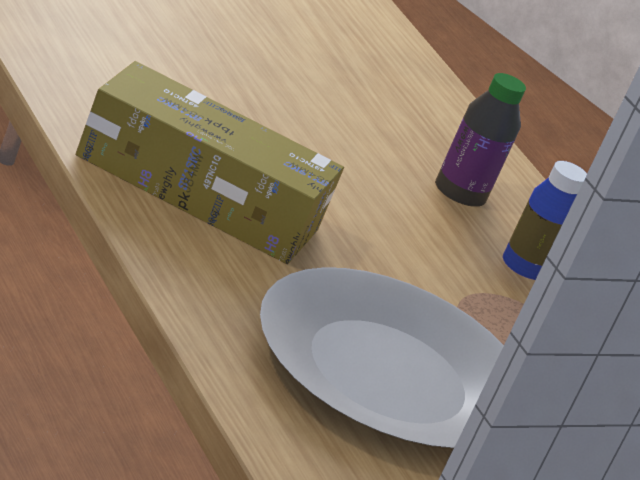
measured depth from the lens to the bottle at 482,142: 1.93 metres
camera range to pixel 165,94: 1.80 metres
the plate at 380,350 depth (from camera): 1.70 metres
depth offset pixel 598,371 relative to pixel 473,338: -0.46 metres
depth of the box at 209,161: 1.76 metres
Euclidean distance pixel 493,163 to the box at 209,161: 0.30 metres
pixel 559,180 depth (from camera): 1.86 metres
